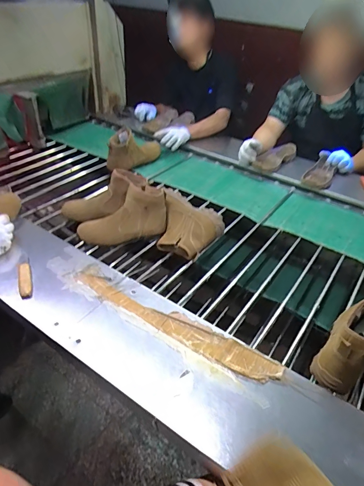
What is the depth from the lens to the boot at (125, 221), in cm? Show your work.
Opposite edges: (77, 228), (166, 209)
Physical size across the line of sight ~ 27.9 cm
Apparent size = sqrt((166 - 77)**2 + (228 - 209)**2) = 91 px
Focal length ~ 340 px
Depth = focal length * physical size / apparent size = 340 * 27.9 / 91 = 104.2 cm
